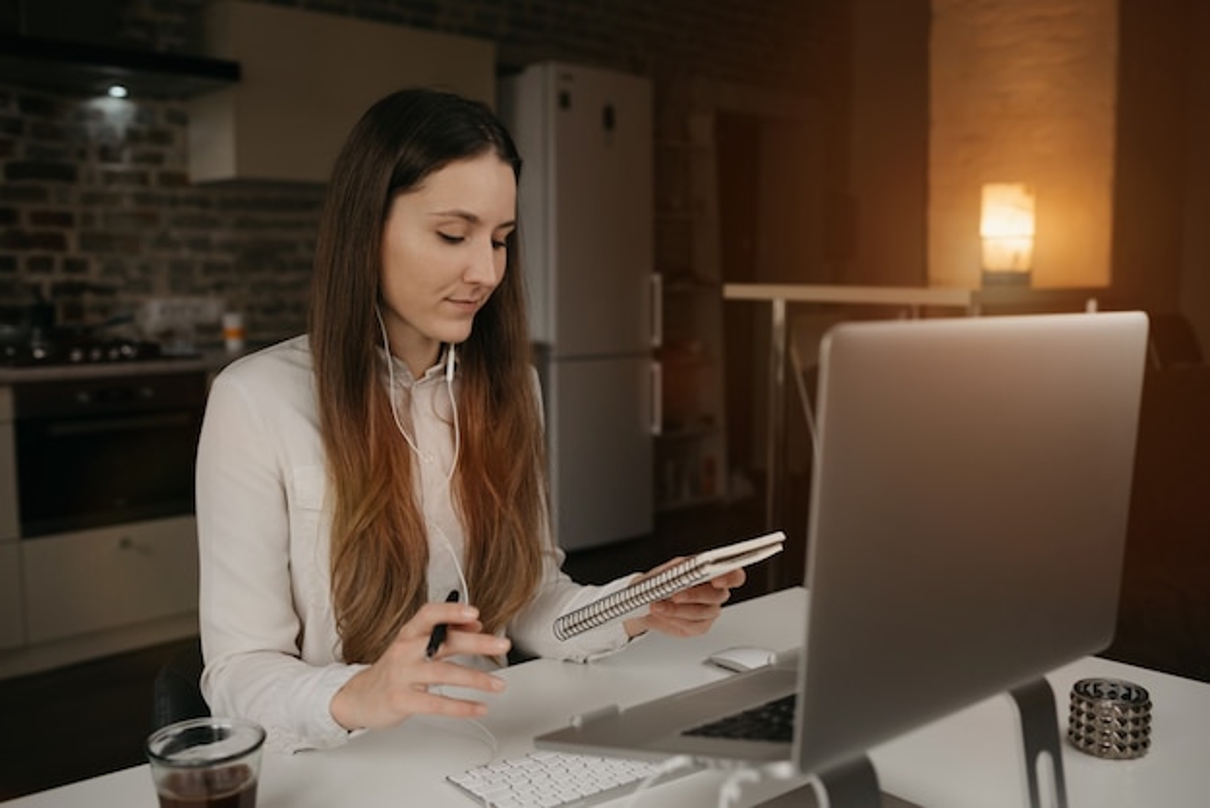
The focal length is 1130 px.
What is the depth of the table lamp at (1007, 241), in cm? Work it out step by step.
Opposite edges: (1007, 182), (1007, 287)
True size ≈ 34.2 cm
Size in the image = 287 − 182 = 105 px
Distance = focal length × true size ÷ size in the image = 1130 × 34.2 ÷ 105 = 368.1 cm
